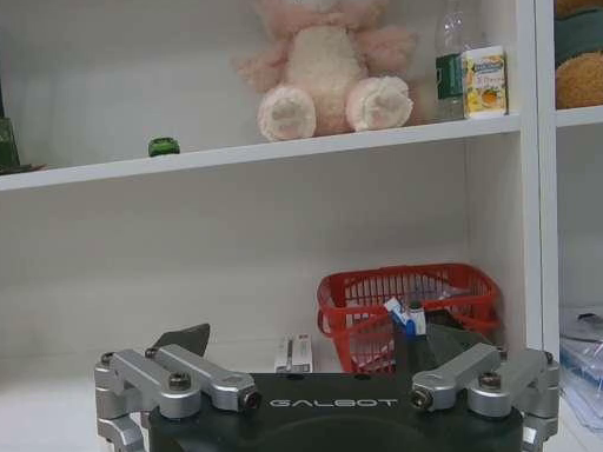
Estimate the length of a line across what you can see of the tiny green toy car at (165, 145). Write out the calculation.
Actual span ~ 3.9 cm
Opposite edges: (148, 148), (178, 143)
Span in the image = sqrt((178 - 148)**2 + (148 - 143)**2) = 30 px
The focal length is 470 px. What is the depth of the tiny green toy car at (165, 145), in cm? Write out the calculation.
Distance = focal length * actual span / span in the image = 470 * 3.9 / 30 = 61.1 cm
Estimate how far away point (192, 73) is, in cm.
76.6
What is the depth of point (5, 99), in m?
0.806
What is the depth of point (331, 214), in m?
0.791
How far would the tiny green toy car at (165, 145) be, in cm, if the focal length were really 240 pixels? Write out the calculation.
Distance = focal length * actual span / span in the image = 240 * 3.9 / 30 = 31.2 cm
